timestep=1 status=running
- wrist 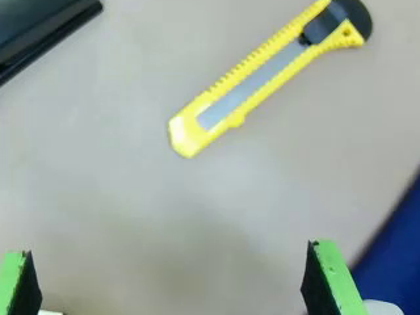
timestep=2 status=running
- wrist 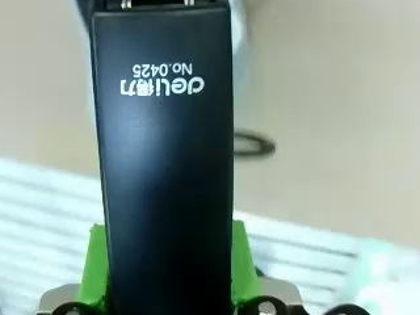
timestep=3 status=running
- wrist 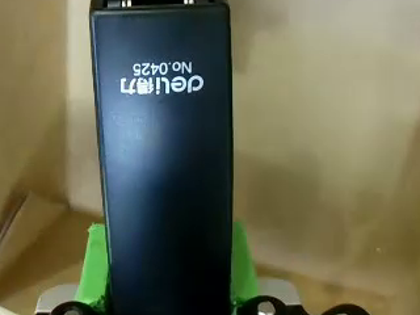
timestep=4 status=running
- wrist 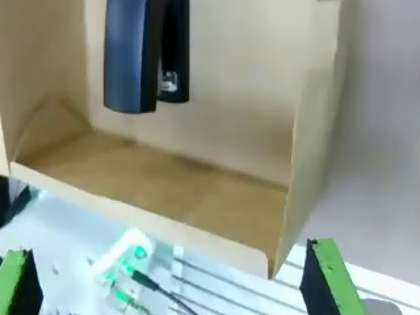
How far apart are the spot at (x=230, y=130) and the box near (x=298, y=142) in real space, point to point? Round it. 11 centimeters.
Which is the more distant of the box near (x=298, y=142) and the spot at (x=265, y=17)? The spot at (x=265, y=17).
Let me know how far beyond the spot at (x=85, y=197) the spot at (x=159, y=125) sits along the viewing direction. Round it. 6 centimeters.
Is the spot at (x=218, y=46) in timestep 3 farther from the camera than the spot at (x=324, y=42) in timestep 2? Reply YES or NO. NO.
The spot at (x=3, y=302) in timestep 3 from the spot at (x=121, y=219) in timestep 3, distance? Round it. 11 centimeters.
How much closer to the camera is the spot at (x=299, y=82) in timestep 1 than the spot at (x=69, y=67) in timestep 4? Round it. 4 centimeters.
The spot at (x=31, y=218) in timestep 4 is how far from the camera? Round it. 50 centimeters.
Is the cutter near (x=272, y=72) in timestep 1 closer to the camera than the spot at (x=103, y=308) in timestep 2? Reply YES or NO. NO.
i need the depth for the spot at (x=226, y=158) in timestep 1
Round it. 26 centimeters.
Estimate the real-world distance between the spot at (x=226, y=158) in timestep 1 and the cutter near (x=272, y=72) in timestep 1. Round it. 5 centimeters.
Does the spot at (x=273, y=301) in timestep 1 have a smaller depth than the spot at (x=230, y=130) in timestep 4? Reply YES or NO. YES.
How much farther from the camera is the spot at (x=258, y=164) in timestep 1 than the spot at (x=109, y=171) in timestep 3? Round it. 16 centimeters.
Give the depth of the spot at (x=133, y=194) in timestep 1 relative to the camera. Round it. 24 centimeters.
